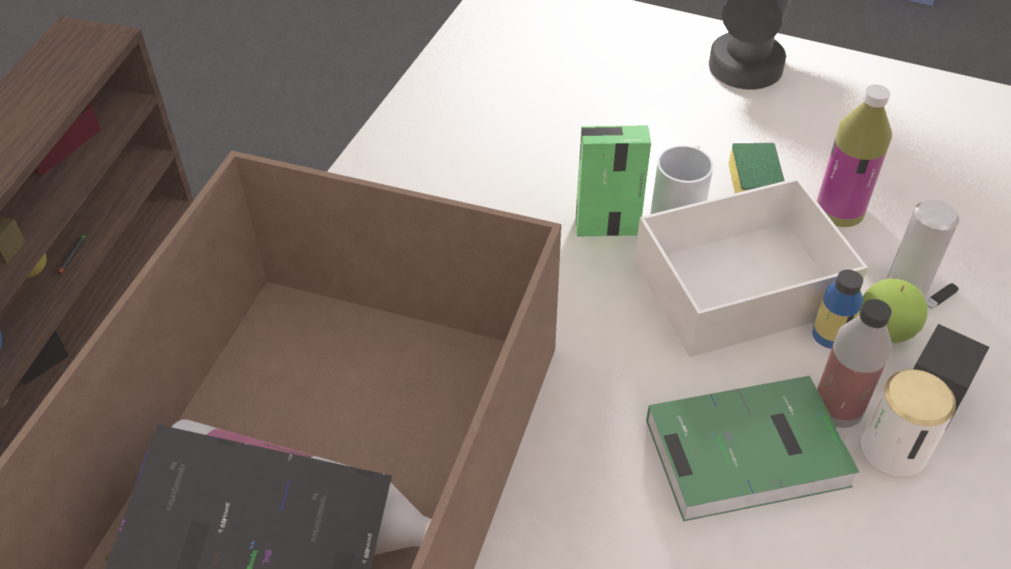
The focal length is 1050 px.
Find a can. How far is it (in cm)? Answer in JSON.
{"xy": [924, 243], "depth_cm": 128.0}
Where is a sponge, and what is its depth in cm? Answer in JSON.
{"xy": [754, 166], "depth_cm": 147.0}
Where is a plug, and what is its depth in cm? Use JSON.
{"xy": [941, 295], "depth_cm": 134.8}
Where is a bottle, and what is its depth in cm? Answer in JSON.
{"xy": [838, 307], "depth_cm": 124.9}
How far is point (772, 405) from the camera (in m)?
1.207
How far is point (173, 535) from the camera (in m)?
0.998
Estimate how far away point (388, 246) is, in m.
1.246
